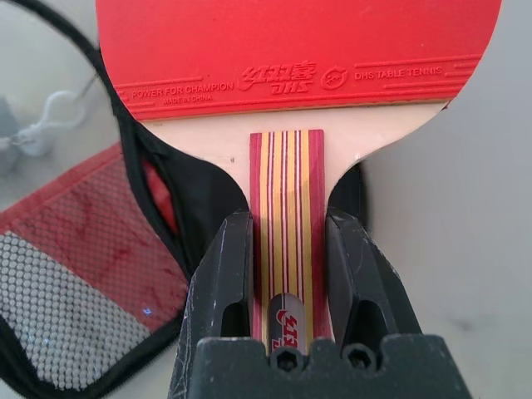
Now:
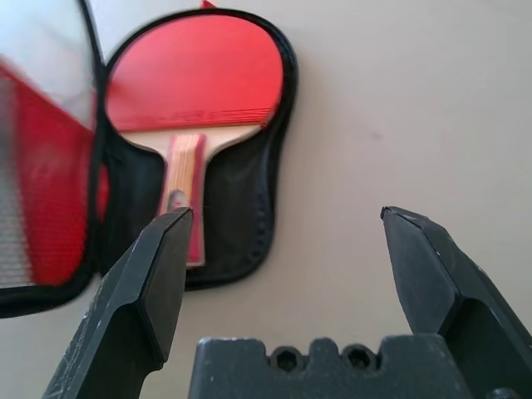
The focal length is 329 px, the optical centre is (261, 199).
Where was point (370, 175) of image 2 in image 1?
[458, 111]
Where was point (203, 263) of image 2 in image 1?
hidden
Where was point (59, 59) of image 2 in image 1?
[29, 40]
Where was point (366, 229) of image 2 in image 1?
[468, 180]
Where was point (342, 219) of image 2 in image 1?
[436, 173]
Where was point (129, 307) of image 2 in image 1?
on the gripper
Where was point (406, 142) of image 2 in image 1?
[495, 55]
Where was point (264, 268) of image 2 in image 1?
hidden
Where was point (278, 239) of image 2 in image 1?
[370, 214]
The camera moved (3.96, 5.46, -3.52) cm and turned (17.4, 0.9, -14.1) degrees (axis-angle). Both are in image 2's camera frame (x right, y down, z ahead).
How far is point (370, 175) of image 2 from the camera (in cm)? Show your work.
Match in image 1: (458, 111)
Lens distortion: small
Without the rotation = (458, 111) rotated by (-17.4, -0.9, 14.1) degrees = (452, 261)
Shift in y = 261 - 175 = 86 px
Pixels from centre = 261 - 199 = 62 px
Depth = (focal length * move down - pixels from centre * move ahead) / shift = (329 * 5.46 - 62 * (-3.52)) / 86 = (1796.34 - (-218.24)) / 86 = 2014.58 / 86 = 23.4 cm
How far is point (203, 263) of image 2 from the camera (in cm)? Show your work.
Match in image 1: hidden, so can't triangulate
Depth: about 20.2 cm
